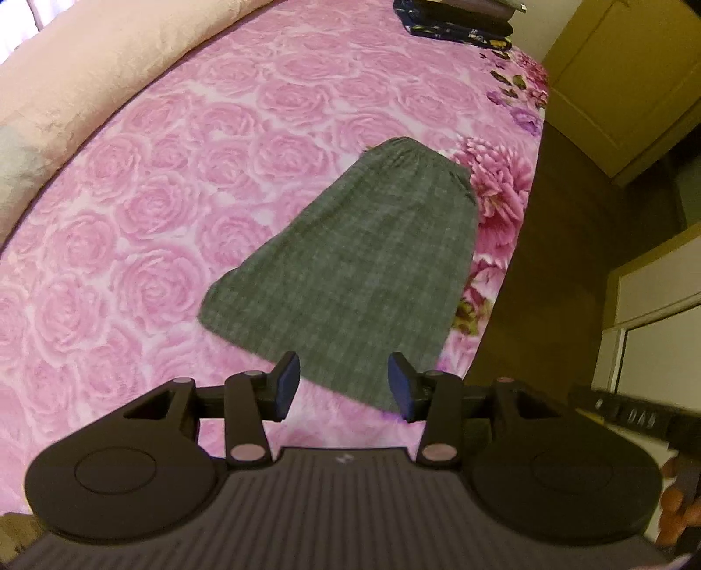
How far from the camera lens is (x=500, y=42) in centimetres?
67.2

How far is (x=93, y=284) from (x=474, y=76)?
0.861 meters

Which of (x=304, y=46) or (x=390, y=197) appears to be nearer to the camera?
(x=390, y=197)

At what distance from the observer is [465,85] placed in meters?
0.600

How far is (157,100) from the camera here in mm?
481

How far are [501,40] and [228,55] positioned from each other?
2.404 feet

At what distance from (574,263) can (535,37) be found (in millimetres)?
1263

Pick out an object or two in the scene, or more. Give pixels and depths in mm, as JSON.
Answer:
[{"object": "folded grey checked garment", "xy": [363, 262], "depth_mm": 411}, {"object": "pink rose-patterned bed", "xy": [175, 184], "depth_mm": 432}]

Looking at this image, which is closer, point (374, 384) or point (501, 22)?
point (374, 384)

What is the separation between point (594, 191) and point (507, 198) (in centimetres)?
144.9

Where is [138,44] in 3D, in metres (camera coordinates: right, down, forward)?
(-0.417, -0.472, 0.430)

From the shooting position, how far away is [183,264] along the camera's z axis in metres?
0.392

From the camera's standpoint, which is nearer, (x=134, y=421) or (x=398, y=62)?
(x=134, y=421)

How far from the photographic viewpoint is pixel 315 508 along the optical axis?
46mm

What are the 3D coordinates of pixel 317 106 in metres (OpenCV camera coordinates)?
(-0.046, -0.300, 0.513)

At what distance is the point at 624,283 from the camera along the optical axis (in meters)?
1.051

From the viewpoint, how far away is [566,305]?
1097mm

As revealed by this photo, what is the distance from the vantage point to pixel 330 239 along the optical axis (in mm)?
419
